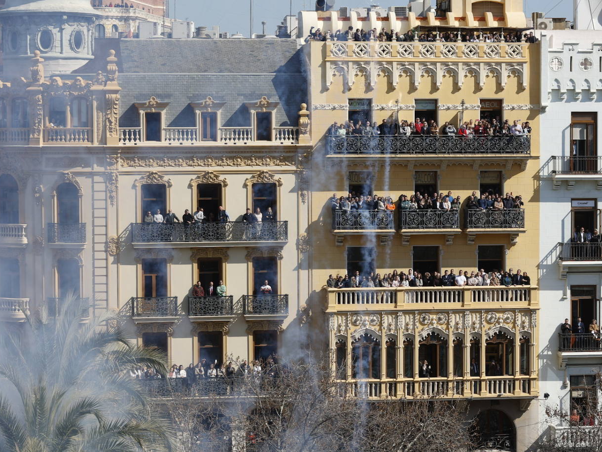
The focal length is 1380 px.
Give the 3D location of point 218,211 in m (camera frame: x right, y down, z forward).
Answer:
(-4.55, -0.78, 76.05)

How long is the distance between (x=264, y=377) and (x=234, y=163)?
1203 centimetres

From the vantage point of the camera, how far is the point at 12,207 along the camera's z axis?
76110 millimetres

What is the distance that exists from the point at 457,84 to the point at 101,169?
2046 centimetres

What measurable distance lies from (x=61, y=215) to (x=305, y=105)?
14.7m

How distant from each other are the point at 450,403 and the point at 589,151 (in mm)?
16574

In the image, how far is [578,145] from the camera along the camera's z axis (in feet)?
258

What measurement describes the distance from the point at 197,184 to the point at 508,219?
17.4 m

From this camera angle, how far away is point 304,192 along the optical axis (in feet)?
252

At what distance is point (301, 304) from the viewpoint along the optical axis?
76879 millimetres

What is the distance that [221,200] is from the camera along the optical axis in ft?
250

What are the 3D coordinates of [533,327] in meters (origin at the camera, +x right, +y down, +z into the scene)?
(13.04, 5.72, 77.12)

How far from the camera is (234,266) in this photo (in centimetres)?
7623

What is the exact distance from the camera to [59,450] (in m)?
48.7

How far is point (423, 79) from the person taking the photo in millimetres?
77369

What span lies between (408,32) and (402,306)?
15516 mm

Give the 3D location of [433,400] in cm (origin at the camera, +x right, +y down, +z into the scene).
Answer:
(721, 951, 7499)

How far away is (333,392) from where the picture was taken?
71424 mm
